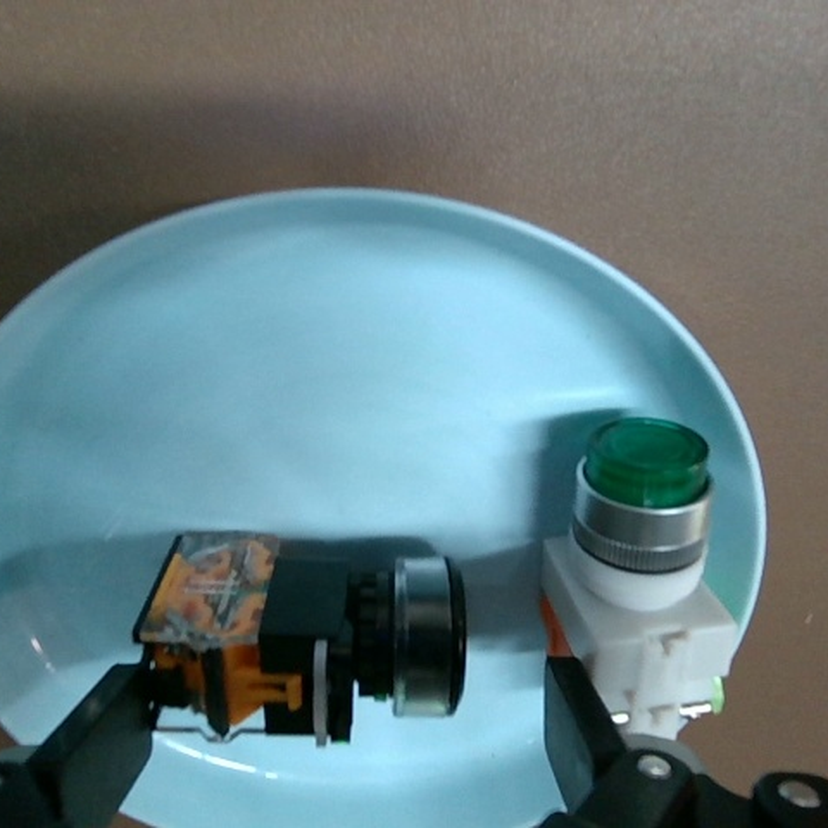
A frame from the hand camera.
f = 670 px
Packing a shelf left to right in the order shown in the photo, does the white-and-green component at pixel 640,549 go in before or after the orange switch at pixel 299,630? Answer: after
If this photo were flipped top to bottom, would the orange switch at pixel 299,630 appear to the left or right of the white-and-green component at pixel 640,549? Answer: left
